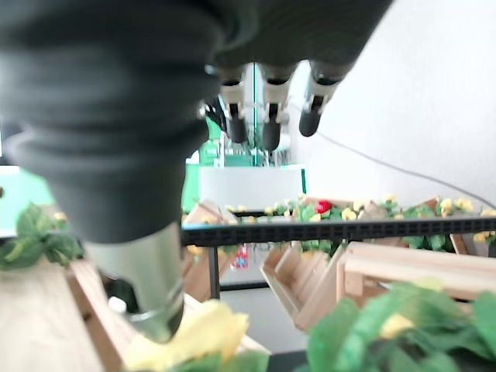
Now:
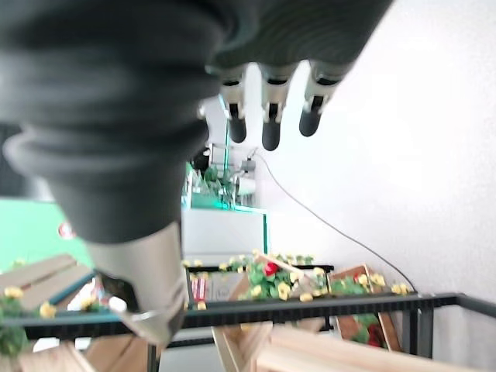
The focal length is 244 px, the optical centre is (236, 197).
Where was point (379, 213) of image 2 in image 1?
[455, 136]
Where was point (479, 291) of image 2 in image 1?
out of view
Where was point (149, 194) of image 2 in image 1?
on the gripper
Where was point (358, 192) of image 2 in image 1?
[425, 117]
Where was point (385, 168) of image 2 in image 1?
[463, 80]
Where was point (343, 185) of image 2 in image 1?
[404, 114]
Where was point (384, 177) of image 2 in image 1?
[461, 91]
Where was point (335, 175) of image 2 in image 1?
[392, 105]
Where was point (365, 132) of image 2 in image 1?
[433, 42]
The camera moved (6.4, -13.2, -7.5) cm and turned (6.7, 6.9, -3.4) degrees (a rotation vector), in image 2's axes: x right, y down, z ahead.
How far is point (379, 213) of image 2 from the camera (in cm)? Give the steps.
In image 1: (455, 136)
Lens distortion: small
Without the rotation = (455, 136) rotated by (-6.7, -6.9, 3.4) degrees = (406, 180)
Shift in y = 180 − 213 = -33 px
Pixels from centre = 180 − 197 = -17 px
Depth = (focal length × move down − pixels from centre × move ahead) ÷ shift = (244 × (-13.2) − (-17) × (-7.5)) ÷ (-33) = (-3220.8 − 127.5) ÷ (-33) = -3348.3 ÷ (-33) = 101.5 cm
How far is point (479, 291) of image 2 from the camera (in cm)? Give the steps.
In image 1: out of view, so can't triangulate
Estimated depth ≈ 67.1 cm
